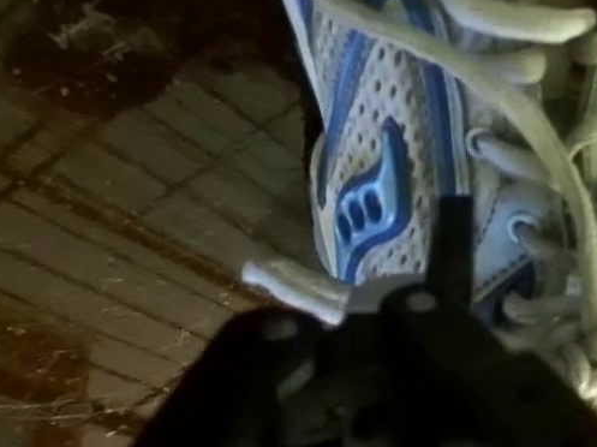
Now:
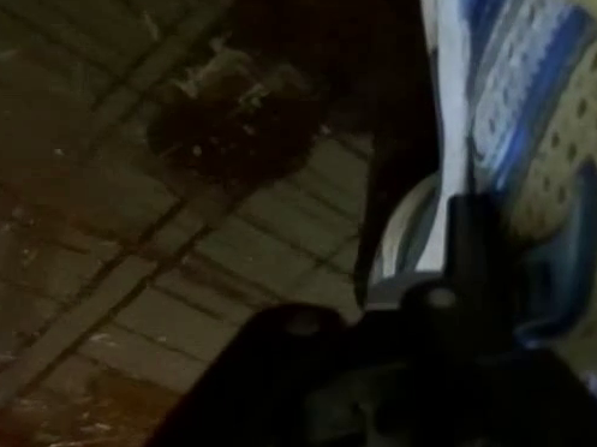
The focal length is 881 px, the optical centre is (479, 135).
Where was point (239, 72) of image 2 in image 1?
[105, 31]
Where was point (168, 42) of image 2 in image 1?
[46, 3]
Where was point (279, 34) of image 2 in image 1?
[141, 3]
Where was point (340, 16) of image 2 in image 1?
out of view
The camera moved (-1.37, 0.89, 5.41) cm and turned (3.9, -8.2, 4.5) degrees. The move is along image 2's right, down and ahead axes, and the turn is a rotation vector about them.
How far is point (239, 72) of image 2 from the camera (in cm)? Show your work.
Same point in image 1: (105, 31)
Lens distortion: small
Corrected for the turn = (105, 31) rotated by (-3.9, 8.2, -4.5) degrees = (243, 118)
Shift in y = 118 − 72 = 46 px
Pixels from centre = 118 − 135 = -17 px
Depth = (focal length × move down − pixels from centre × move ahead) ÷ shift = (881 × 0.89 − (-17) × 5.41) ÷ 46 = (784.09 − (-91.97)) ÷ 46 = 876.06 ÷ 46 = 19.0 cm
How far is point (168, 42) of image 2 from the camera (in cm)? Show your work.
Same point in image 1: (46, 3)
Lens distortion: small
Corrected for the turn = (46, 3) rotated by (-3.9, 8.2, -4.5) degrees = (189, 97)
Shift in y = 97 − 42 = 55 px
Pixels from centre = 97 − 135 = -38 px
Depth = (focal length × move down − pixels from centre × move ahead) ÷ shift = (881 × 0.89 − (-38) × 5.41) ÷ 55 = (784.09 − (-205.58)) ÷ 55 = 989.67 ÷ 55 = 18.0 cm
